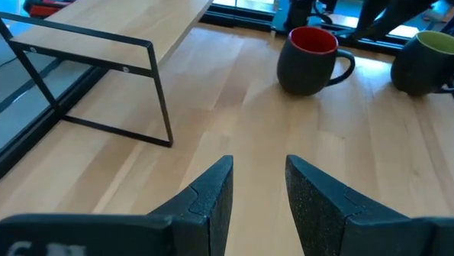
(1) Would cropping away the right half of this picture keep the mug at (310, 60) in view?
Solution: No.
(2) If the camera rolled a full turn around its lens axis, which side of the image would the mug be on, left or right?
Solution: Right.
